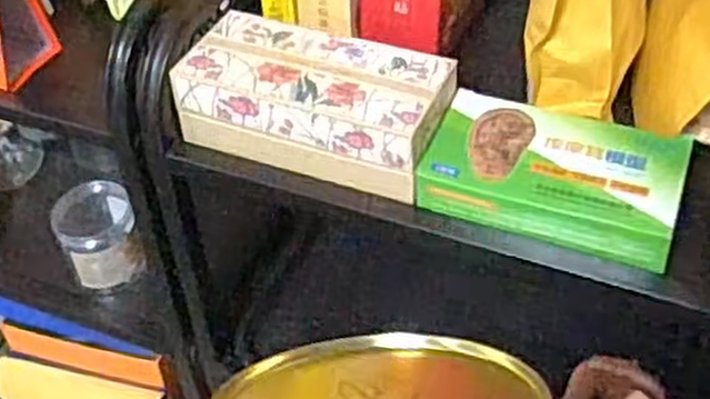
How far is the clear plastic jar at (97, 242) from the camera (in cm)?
96.4
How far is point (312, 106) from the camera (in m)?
0.635
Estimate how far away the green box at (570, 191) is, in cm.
60.7
